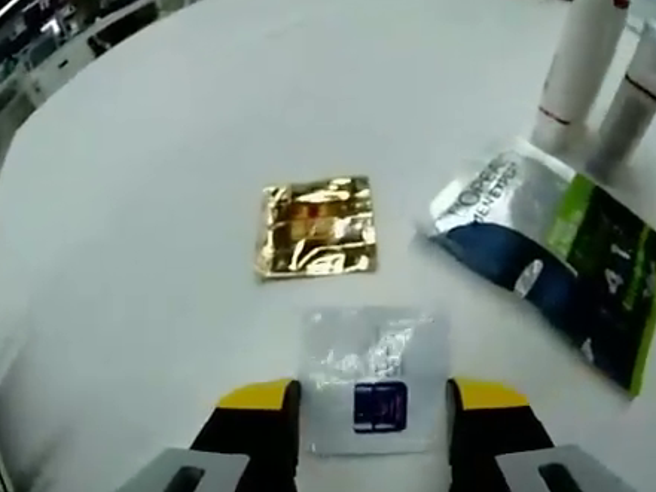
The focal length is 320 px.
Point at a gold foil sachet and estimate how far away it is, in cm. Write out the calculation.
Pixel: (319, 226)
Endpoints: (261, 233), (374, 222)
Size in pixels = √((374 − 261)² + (233 − 222)²) = 114 px
Real size ≈ 6.3 cm
Depth = focal length × real size ÷ size in pixels = 320 × 6.3 ÷ 114 = 17.7 cm
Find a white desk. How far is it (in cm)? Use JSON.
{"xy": [155, 150], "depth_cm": 22.2}
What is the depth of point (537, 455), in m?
0.053
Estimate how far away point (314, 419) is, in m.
0.118
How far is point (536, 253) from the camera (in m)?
0.152
